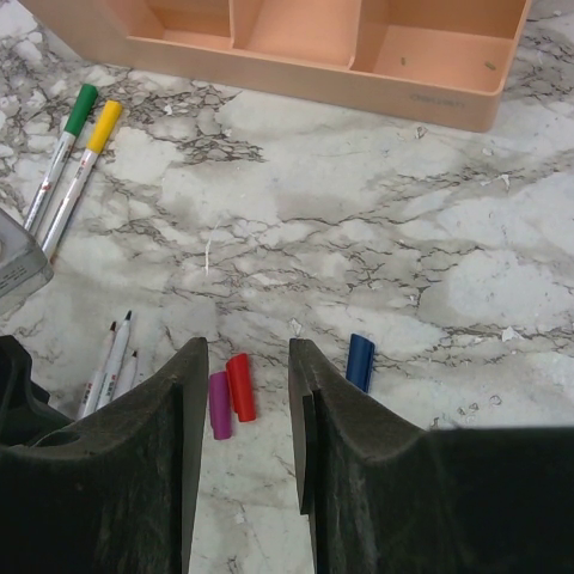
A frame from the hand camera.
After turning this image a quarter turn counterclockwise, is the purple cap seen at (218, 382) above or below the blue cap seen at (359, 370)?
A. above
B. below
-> B
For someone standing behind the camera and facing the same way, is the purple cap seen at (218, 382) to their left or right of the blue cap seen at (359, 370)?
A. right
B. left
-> B
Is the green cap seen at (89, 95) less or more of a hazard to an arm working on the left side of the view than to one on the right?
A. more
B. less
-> A
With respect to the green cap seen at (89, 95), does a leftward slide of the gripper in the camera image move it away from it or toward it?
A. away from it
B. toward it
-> B
